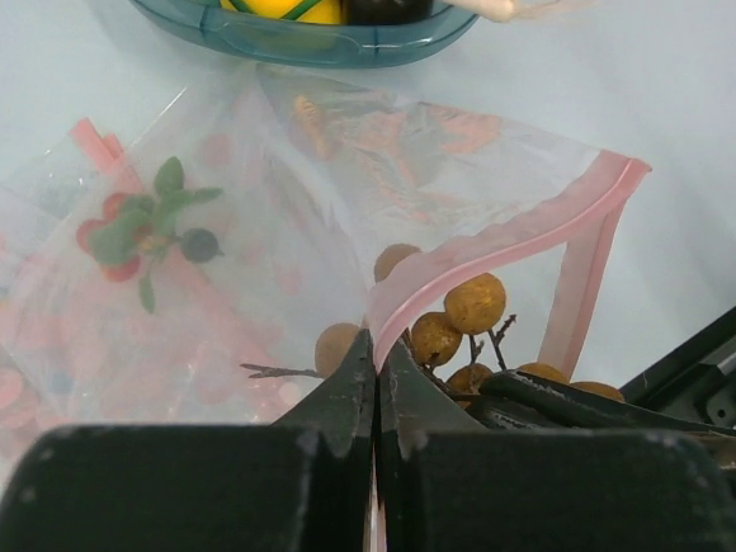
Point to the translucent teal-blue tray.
column 354, row 46
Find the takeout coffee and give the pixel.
This image doesn't seem to have a takeout coffee in it.
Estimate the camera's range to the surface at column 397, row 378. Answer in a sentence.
It's 0.10 meters away.
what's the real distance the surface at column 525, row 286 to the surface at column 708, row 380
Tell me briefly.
Estimated: 0.16 meters.
